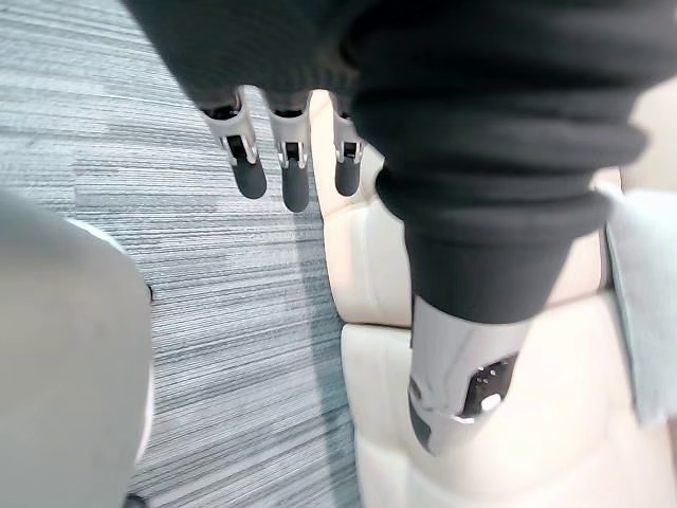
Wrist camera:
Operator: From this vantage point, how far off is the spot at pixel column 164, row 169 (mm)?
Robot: Its depth is about 566 mm.
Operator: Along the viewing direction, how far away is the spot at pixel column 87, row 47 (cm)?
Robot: That's 51.9 cm.
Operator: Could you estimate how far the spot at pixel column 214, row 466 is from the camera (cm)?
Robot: Estimated at 55.8 cm.
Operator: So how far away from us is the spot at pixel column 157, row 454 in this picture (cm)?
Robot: The spot at pixel column 157, row 454 sits about 51.9 cm away.
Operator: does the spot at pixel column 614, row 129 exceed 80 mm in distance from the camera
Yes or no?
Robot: No
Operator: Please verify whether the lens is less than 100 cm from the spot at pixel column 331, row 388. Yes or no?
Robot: Yes
